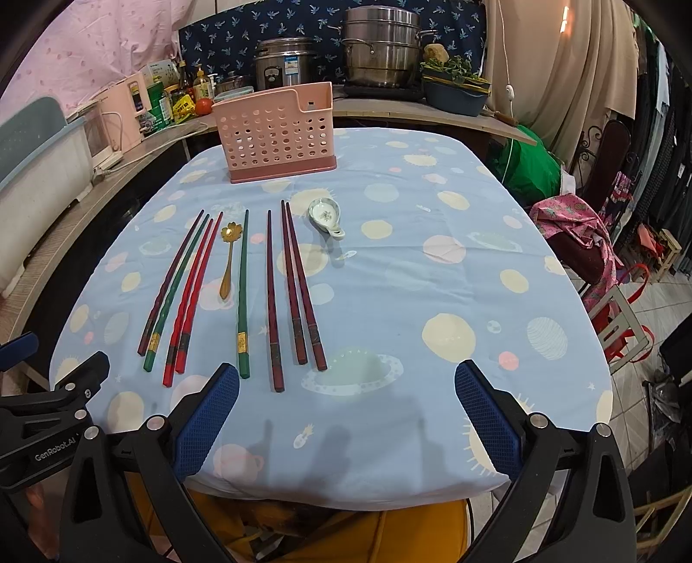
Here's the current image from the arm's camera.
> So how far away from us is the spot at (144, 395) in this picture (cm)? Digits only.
17.6
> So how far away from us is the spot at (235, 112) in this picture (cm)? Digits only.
31.2
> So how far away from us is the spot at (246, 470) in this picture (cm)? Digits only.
14.7
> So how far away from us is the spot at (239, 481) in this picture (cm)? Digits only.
14.1
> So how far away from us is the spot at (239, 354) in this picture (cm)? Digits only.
20.1
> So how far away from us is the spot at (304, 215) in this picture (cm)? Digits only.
32.8
